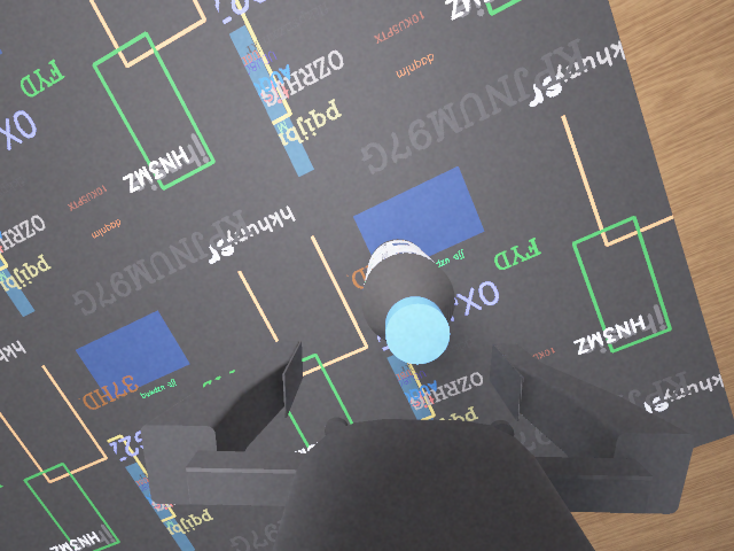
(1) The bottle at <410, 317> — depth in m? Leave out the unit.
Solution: 0.152
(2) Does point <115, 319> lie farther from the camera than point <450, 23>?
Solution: Yep
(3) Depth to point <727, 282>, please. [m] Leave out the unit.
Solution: 1.066
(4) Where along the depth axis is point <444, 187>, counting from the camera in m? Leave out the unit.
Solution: 0.313
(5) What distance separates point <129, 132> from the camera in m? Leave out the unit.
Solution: 0.315
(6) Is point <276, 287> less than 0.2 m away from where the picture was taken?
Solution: Nope
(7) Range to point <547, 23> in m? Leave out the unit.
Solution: 0.283
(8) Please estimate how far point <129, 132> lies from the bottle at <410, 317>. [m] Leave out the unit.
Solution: 0.336
